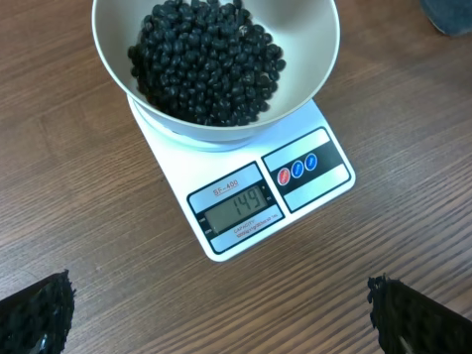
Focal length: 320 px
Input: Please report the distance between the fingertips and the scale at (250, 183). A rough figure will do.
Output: 184mm.
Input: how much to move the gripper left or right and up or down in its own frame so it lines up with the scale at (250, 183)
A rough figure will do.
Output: Right by 18mm and down by 53mm.
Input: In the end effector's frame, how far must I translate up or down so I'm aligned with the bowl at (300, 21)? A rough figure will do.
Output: Up by 73mm.
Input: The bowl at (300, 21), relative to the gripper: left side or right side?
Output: Right.
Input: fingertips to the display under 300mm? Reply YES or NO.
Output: YES.
